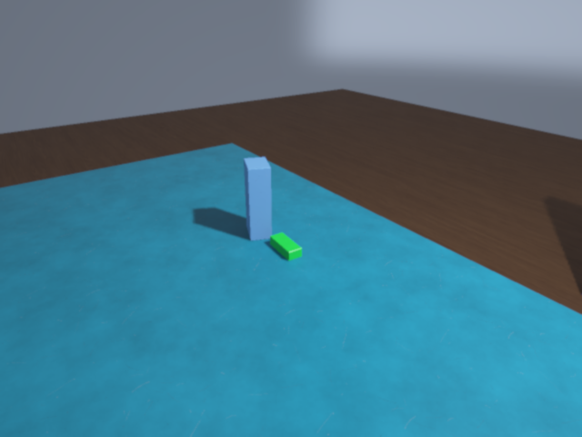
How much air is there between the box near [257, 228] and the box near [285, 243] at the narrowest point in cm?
1.5
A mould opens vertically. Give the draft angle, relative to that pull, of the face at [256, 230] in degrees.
0
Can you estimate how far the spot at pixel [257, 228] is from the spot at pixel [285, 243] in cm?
6.4
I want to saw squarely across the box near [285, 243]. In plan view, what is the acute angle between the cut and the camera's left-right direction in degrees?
33
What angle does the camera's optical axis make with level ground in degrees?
28
